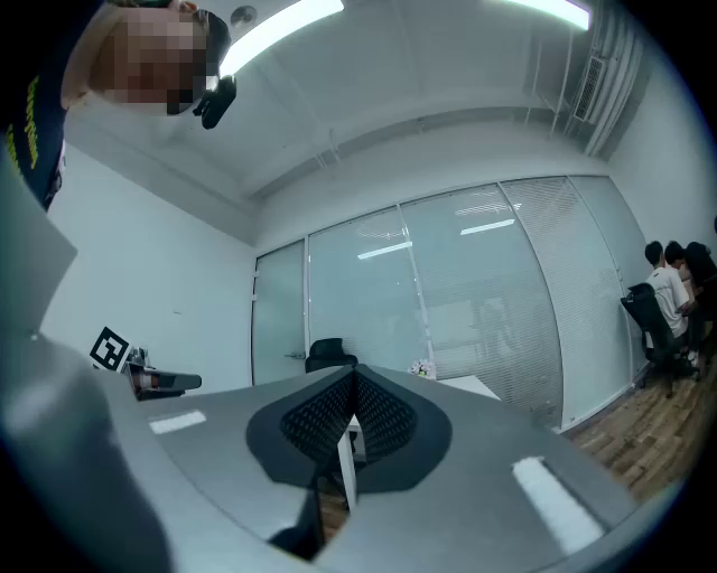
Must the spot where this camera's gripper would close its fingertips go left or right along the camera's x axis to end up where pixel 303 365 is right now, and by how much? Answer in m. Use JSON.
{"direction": "left", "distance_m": 0.548}

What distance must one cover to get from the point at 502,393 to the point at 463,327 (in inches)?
24.52

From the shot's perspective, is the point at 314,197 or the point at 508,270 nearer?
the point at 508,270

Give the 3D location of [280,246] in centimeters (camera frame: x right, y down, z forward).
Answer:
(-102.4, -50.1, 207.5)

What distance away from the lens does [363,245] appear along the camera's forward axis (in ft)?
5.433

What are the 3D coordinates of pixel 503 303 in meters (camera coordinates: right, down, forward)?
(1.133, 0.149, 1.084)

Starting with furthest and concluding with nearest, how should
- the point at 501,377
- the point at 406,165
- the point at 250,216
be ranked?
the point at 250,216
the point at 406,165
the point at 501,377

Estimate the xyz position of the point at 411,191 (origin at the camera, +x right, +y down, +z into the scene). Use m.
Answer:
(0.562, -0.990, 1.624)

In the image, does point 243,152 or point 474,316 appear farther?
point 243,152

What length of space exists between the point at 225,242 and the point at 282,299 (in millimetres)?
1170

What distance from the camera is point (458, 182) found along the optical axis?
1.462 metres

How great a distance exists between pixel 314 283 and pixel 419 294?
105.5 cm

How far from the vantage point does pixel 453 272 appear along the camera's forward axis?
1292 mm

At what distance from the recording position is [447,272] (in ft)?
4.290

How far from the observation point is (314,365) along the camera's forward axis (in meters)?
1.382

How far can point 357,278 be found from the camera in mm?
1587

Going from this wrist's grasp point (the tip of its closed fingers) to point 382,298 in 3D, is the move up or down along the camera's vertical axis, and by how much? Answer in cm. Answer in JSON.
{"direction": "down", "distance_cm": 6.3}

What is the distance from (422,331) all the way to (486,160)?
205.1cm

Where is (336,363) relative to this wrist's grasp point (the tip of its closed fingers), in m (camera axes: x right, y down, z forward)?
(-0.175, 0.593, 1.207)

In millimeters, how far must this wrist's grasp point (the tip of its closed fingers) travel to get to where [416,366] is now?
1057

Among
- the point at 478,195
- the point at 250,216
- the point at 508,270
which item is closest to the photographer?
the point at 508,270

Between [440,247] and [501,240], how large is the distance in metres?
0.562

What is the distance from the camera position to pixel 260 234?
2372 millimetres

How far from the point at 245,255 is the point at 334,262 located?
4.659 ft

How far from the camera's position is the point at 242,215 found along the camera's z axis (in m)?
2.382

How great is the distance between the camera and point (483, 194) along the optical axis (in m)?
1.342

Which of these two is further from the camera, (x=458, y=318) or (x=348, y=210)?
(x=348, y=210)
